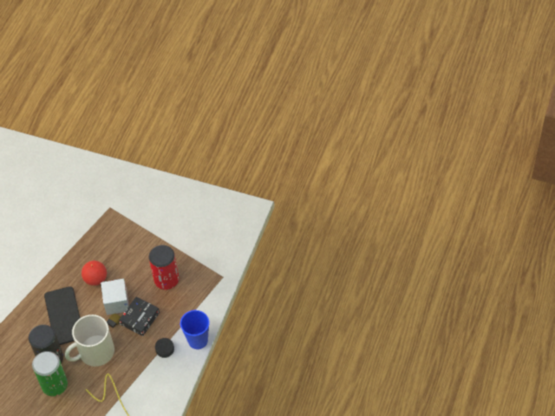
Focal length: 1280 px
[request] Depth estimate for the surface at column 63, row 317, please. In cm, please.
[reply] 328 cm
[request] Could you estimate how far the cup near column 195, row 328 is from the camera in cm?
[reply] 324 cm
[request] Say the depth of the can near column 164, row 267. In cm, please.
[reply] 323 cm
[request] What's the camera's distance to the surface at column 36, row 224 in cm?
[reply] 346 cm
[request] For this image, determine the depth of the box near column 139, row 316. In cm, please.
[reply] 325 cm
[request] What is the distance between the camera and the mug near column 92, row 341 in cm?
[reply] 325 cm
